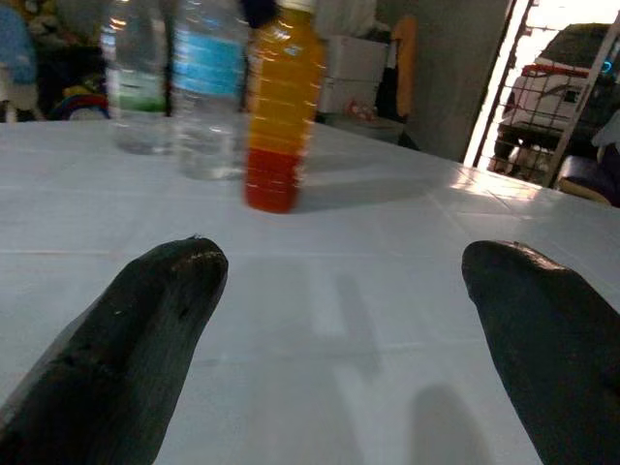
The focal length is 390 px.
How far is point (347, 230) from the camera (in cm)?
33.6
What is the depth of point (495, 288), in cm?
8.8
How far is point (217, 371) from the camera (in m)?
0.171
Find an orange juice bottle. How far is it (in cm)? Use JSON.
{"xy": [287, 53], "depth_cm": 29.1}
